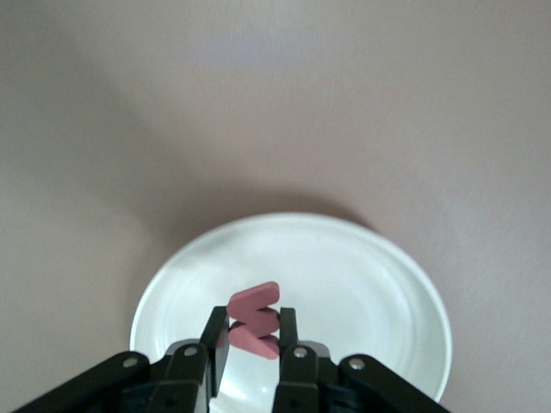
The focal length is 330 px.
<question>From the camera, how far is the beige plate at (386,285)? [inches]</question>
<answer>approximately 8.1 in</answer>
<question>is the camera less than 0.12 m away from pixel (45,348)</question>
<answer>no</answer>
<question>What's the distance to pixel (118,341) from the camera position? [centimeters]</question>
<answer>approximately 23.1 cm</answer>
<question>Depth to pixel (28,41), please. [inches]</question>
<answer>approximately 7.1 in</answer>
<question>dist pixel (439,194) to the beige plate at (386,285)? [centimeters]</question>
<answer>approximately 6.4 cm</answer>
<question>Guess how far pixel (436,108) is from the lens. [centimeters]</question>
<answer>approximately 18.6 cm</answer>
